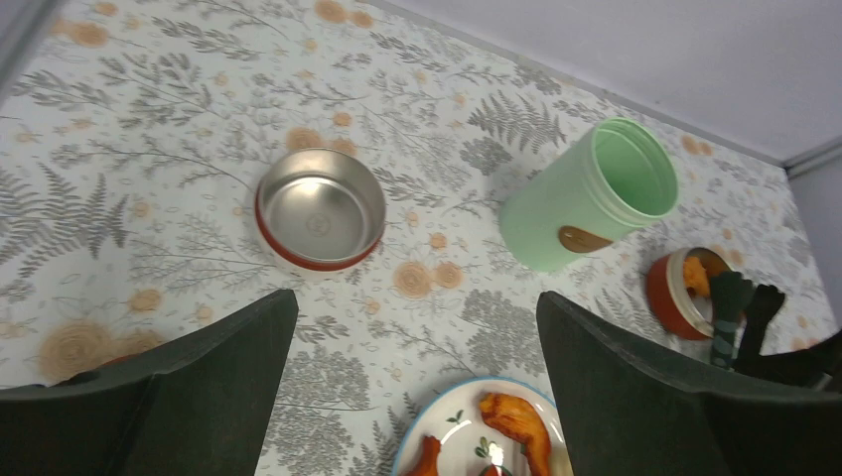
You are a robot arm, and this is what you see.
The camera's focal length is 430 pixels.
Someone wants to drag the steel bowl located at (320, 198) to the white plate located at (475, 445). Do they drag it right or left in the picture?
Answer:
Right.
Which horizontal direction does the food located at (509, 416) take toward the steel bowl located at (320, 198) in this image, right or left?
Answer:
Left.
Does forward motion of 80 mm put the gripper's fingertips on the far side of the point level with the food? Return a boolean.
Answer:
True
